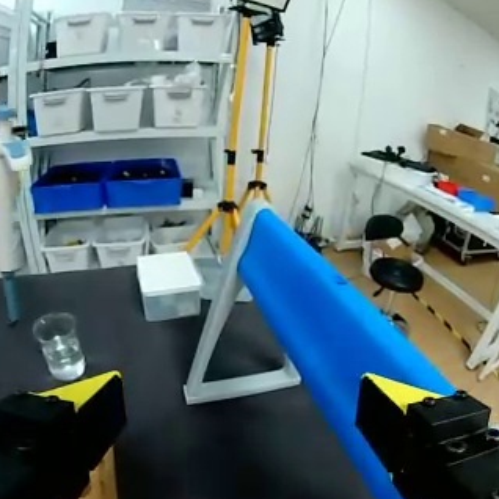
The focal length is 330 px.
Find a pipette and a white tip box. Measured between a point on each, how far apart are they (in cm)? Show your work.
Pipette: pixel (10, 217), depth ≈ 21.6 cm
White tip box: pixel (168, 286), depth ≈ 55.0 cm
Difference in the image plane ≈ 9.8 cm
Depth difference = 55.0 − 21.6 = 33.4 cm
Distance = √(difference in the image plane² + depth difference²) = √(9.8² + 33.4²) = 34.8 cm
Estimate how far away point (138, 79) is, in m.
1.781
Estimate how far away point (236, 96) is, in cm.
154.0
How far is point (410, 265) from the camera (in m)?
1.712
